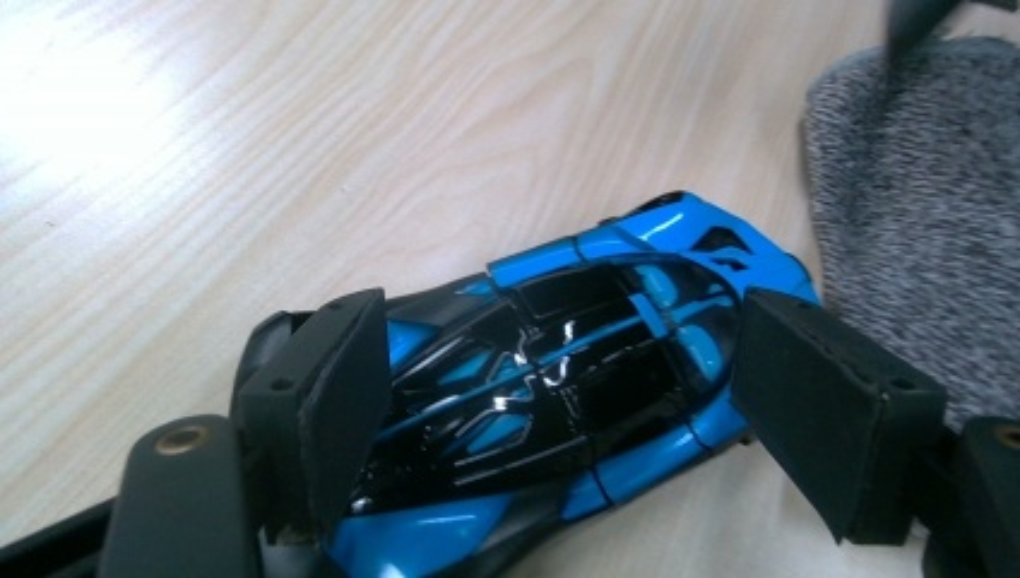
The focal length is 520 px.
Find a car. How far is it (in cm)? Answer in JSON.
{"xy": [561, 355], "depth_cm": 11.5}
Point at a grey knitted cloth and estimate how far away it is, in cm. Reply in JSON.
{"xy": [912, 131], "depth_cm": 16.4}
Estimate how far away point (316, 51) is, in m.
0.20
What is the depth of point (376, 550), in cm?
9.9
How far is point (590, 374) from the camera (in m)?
0.11
